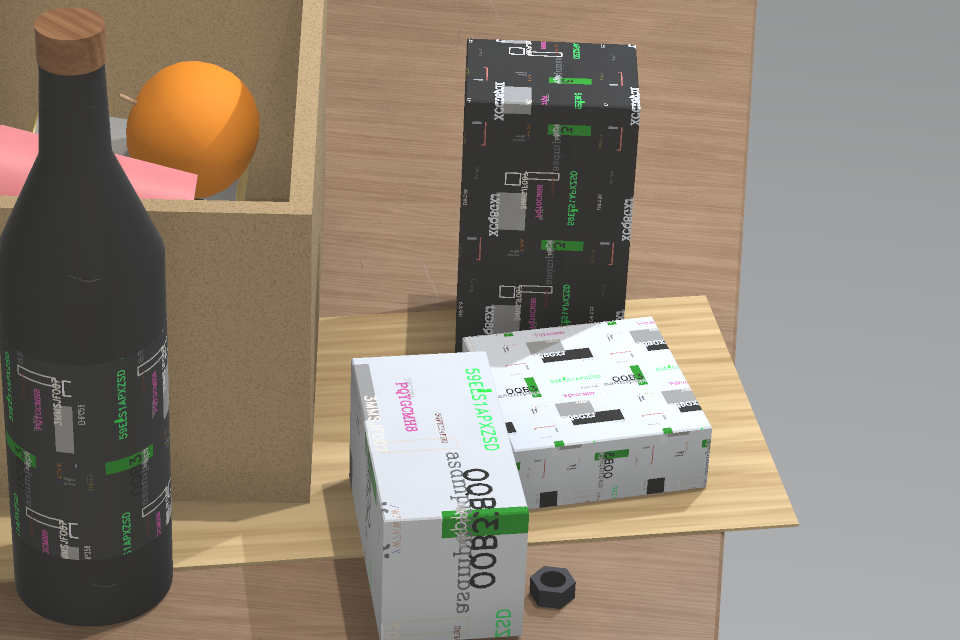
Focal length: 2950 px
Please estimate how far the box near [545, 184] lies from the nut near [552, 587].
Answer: 0.22 m.
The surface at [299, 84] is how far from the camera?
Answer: 1.49 m.
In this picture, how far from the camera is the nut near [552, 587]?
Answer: 1.44 m.
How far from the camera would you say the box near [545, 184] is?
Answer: 1.53 m.
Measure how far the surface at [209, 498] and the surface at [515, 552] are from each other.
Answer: 0.19 m.
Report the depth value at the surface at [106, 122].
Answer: 1.28 m.
